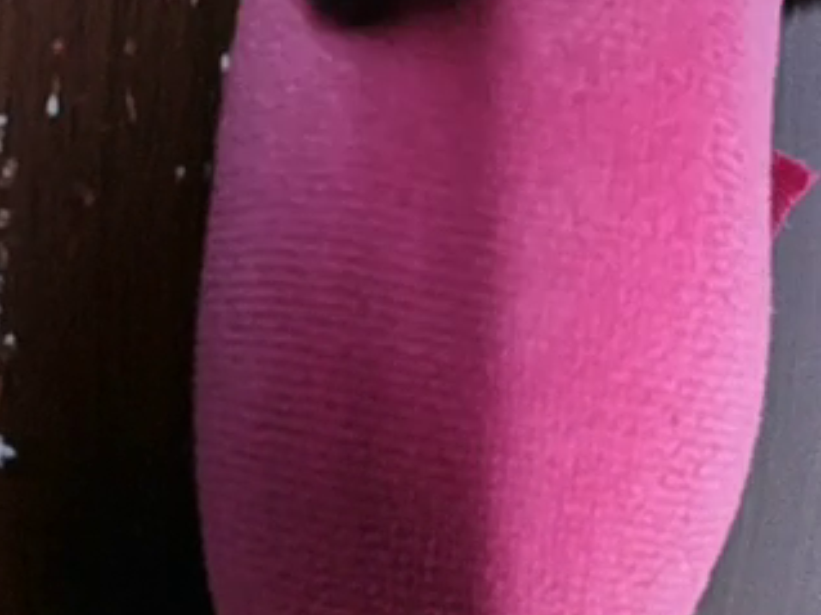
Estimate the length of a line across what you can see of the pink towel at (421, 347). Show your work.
Real size ≈ 4.5 cm
Opposite edges: (199, 347), (765, 347)
Size in the image = 765 - 199 = 566 px
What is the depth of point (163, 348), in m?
0.097
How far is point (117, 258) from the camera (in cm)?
9.2
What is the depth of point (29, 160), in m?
0.085
